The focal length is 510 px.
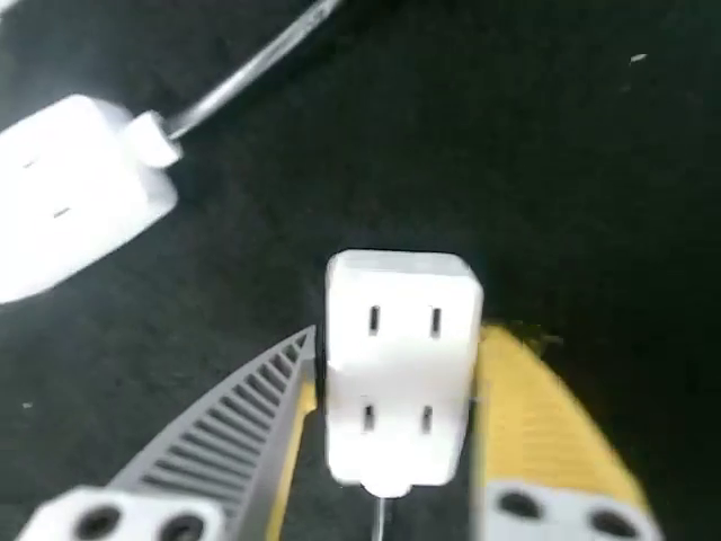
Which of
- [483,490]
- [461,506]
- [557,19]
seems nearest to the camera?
[483,490]

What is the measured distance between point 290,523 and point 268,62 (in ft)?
0.387

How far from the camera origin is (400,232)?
12.4 centimetres

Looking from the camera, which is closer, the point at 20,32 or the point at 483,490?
the point at 483,490

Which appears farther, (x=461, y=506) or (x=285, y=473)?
(x=461, y=506)

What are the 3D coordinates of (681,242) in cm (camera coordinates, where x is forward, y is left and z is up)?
(11.6, -7.5, 0.5)

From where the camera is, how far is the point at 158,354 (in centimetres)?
13.5

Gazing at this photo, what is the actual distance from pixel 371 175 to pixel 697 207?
0.241 feet

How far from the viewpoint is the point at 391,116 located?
0.120 m

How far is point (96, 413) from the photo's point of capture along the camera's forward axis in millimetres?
140

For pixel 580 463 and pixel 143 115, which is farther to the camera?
pixel 143 115

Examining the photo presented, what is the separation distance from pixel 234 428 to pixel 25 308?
8.2 centimetres

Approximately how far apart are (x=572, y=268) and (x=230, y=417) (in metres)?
0.083

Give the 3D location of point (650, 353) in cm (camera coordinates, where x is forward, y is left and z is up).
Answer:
(12.1, -7.1, -2.1)

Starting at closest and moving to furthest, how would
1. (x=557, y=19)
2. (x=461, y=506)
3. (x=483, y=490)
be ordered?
(x=483, y=490)
(x=557, y=19)
(x=461, y=506)

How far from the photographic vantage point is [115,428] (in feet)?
0.460

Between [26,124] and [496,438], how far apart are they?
4.63 inches

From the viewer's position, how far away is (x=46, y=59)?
12.5 centimetres

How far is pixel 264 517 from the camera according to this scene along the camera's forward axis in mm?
83

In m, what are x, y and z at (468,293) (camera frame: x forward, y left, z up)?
(0.104, -0.024, -0.006)

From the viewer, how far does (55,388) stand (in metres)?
0.140

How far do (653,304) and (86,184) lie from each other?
0.132 meters

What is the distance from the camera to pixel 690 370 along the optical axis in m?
0.121
